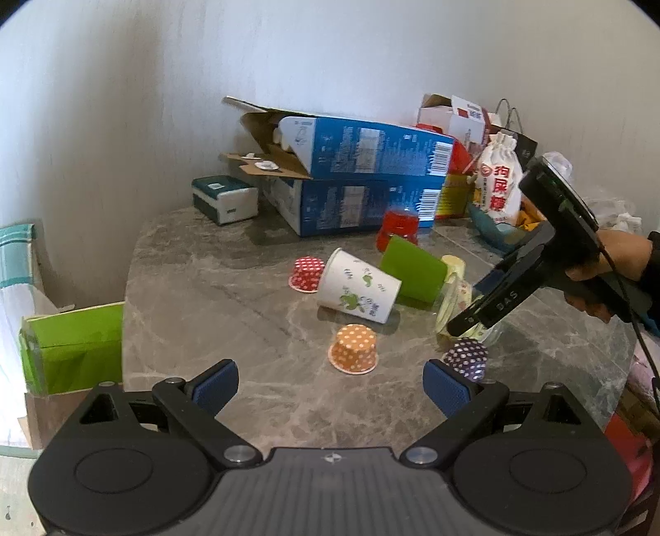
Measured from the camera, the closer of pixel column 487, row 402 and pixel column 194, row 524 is pixel column 194, row 524.
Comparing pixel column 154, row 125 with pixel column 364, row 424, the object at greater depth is pixel column 154, row 125.
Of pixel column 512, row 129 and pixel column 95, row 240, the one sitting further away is pixel column 512, row 129.
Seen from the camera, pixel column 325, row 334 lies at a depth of 33.2cm.
